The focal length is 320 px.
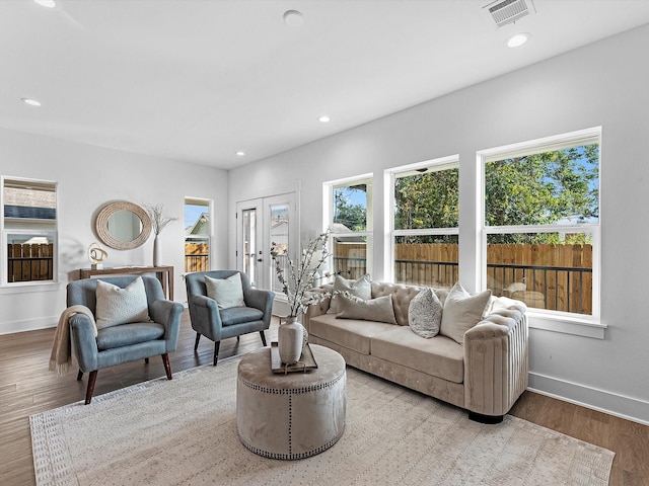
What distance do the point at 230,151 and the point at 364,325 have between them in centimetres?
372

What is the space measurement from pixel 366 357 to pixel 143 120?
384 cm

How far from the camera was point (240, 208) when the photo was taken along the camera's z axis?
6.31m

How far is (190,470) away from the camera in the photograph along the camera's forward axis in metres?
1.76

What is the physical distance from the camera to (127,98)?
11.2 feet

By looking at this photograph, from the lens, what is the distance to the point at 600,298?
2.46 meters

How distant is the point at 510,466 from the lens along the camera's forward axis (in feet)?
5.94

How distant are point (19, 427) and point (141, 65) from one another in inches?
113

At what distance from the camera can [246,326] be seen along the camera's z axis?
140 inches

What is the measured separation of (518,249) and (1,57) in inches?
186

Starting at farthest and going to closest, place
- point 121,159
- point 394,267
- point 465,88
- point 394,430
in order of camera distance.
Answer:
point 121,159
point 394,267
point 465,88
point 394,430

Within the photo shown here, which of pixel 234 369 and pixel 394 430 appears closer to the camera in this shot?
pixel 394 430

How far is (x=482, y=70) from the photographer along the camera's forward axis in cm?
285

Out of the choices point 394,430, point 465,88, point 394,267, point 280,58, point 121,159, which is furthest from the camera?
point 121,159

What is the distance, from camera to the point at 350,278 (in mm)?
4488

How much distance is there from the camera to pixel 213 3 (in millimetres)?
2047

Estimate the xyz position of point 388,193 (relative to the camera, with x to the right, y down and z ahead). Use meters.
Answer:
(0.78, -0.60, 3.94)

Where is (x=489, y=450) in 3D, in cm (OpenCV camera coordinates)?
(99, 125, 195)

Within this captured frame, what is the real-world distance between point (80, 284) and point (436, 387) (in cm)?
315

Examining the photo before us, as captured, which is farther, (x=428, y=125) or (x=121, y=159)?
(x=121, y=159)

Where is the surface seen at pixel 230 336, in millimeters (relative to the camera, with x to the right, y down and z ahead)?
(-989, 989, 3406)

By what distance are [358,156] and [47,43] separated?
3111 millimetres

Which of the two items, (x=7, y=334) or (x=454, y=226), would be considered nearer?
(x=454, y=226)
